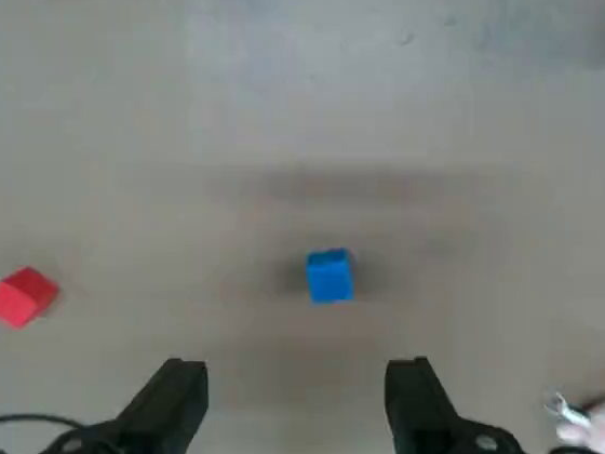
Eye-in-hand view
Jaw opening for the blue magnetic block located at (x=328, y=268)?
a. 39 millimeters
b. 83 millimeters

a

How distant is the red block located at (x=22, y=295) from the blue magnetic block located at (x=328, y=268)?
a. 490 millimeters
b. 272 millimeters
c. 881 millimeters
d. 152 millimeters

b

